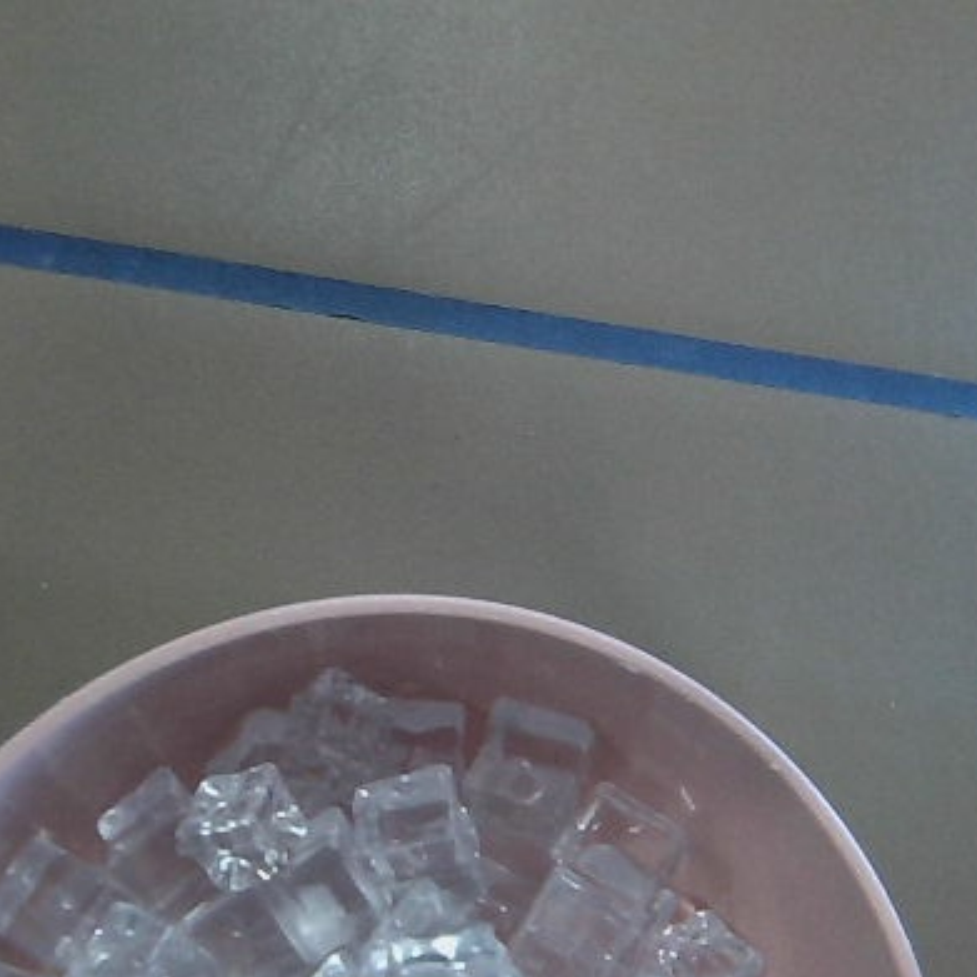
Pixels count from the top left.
Q: check: width of the small glassy ice cube located at (43,893) < 1.3 in? Return a boolean.
A: true
